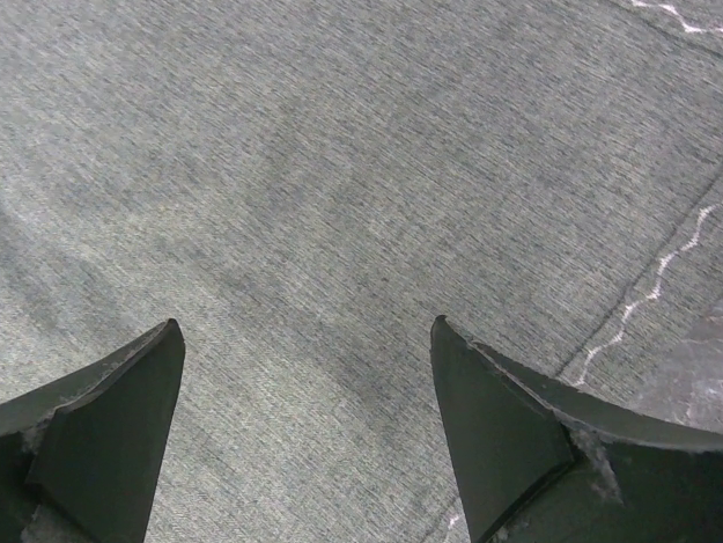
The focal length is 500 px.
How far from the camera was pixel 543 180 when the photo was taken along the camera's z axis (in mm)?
214

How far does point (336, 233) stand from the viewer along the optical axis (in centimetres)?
22.7

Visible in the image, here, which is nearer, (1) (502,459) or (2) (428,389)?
(1) (502,459)

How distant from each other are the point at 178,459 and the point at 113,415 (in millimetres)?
163

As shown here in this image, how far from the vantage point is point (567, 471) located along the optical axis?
2.92 inches

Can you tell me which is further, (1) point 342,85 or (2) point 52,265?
(2) point 52,265

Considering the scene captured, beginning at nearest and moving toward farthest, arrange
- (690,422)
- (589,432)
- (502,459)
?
(589,432) → (502,459) → (690,422)

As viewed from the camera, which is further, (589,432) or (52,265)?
(52,265)

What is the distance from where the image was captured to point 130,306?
0.243 metres

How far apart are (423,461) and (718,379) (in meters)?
0.118

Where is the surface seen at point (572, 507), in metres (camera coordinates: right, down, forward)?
(0.029, 0.033, 0.073)

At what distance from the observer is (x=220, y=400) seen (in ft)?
0.768

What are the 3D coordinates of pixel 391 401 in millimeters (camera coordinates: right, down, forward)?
(13, 57, 222)

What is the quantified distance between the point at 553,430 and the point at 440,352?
0.065 meters

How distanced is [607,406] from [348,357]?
14.5 cm

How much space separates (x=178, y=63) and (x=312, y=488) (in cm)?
21.5

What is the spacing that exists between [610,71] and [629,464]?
195 mm

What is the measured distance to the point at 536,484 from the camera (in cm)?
8.3

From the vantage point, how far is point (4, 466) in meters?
0.059

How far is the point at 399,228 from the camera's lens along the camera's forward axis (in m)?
0.223

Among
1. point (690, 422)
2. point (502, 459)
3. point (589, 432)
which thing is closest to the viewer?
point (589, 432)

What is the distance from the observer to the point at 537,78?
0.708 ft

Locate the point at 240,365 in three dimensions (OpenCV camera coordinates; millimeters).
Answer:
(-58, 45, 233)
